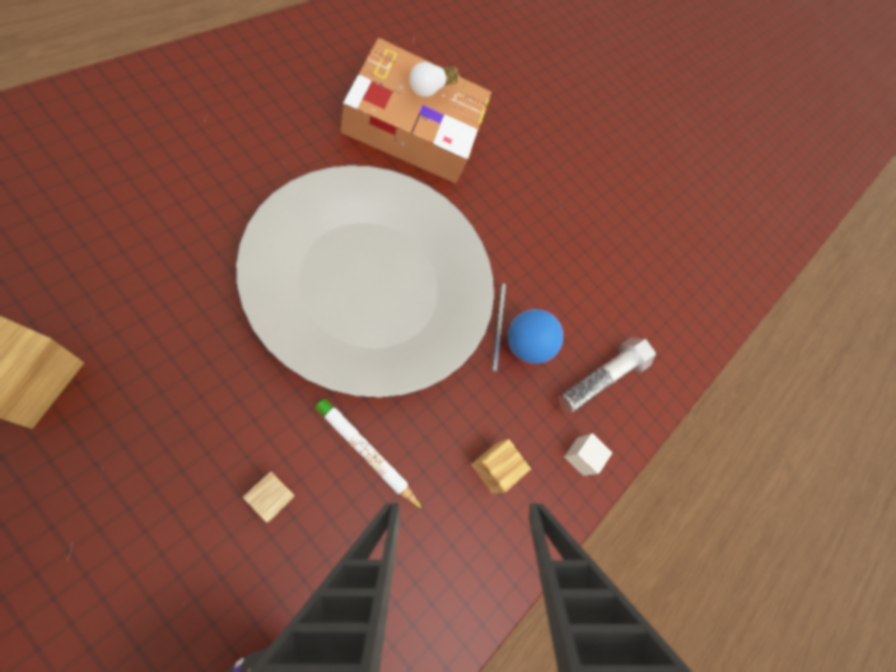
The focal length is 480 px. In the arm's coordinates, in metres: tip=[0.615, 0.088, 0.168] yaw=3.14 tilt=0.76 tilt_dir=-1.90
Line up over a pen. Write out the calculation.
Pen: at (366, 450)
Where the gripper would land if lowered vertically: (356, 514)
Error right in the picture ≈ 0.004 m
Error up in the picture ≈ 0.041 m
Picture right, in the arm's axes = (cos(yaw), sin(yaw)) = (cos(3.14), sin(3.14)) = (-1.000, 0.002)
Picture up, in the arm's axes = (-sin(yaw), cos(yaw)) = (-0.002, -1.000)
Move = error right × picture right + error up × picture up = 0.004 × (-1.000, 0.002) + 0.041 × (-0.002, -1.000) = (-0.004, -0.041) m
Target = tip + move = (0.615, 0.088) + (-0.004, -0.041) = (0.611, 0.047) m
Distance to move = √((-0.004)² + (-0.041)²) = 0.041 m
Lined up to begin with (within 0.02 m)? 0.041 ≥ 0.02, so no
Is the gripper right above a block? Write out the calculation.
Block: at (500, 466)
Where the gripper would land if lowered vertically: (356, 514)
Error right in the picture ≈ 0.094 m
Error up in the picture ≈ 0.031 m
Picture right, in the arm's axes = (cos(yaw), sin(yaw)) = (cos(3.14), sin(3.14)) = (-1.000, 0.002)
Picture up, in the arm's axes = (-sin(yaw), cos(yaw)) = (-0.002, -1.000)
Move = error right × picture right + error up × picture up = 0.094 × (-1.000, 0.002) + 0.031 × (-0.002, -1.000) = (-0.094, -0.031) m
Target = tip + move = (0.615, 0.088) + (-0.094, -0.031) = (0.521, 0.057) m
Distance to move = √((-0.094)² + (-0.031)²) = 0.099 m
Lined up (within 0.02 m)? 0.099 ≥ 0.02, so no
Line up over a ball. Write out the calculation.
Ball: at (535, 336)
Where the gripper would land if lowered vertically: (356, 514)
Error right in the picture ≈ 0.121 m
Error up in the picture ≈ 0.125 m
Picture right, in the arm's axes = (cos(yaw), sin(yaw)) = (cos(3.14), sin(3.14)) = (-1.000, 0.002)
Picture up, in the arm's axes = (-sin(yaw), cos(yaw)) = (-0.002, -1.000)
Move = error right × picture right + error up × picture up = 0.121 × (-1.000, 0.002) + 0.125 × (-0.002, -1.000) = (-0.121, -0.125) m
Target = tip + move = (0.615, 0.088) + (-0.121, -0.125) = (0.494, -0.037) m
Distance to move = √((-0.121)² + (-0.125)²) = 0.174 m
Lined up to begin with (within 0.02 m)? 0.174 ≥ 0.02, so no
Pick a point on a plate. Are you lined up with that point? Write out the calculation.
Plate: at (364, 280)
Where the gripper would land if lowered vertically: (356, 514)
Error right in the picture ≈ -0.004 m
Error up in the picture ≈ 0.171 m
Picture right, in the arm's axes = (cos(yaw), sin(yaw)) = (cos(3.14), sin(3.14)) = (-1.000, 0.002)
Picture up, in the arm's axes = (-sin(yaw), cos(yaw)) = (-0.002, -1.000)
Move = error right × picture right + error up × picture up = -0.004 × (-1.000, 0.002) + 0.171 × (-0.002, -1.000) = (0.004, -0.171) m
Target = tip + move = (0.615, 0.088) + (0.004, -0.171) = (0.619, -0.083) m
Distance to move = √(0.004² + (-0.171)²) = 0.171 m
Lined up (within 0.02 m)? 0.171 ≥ 0.02, so no
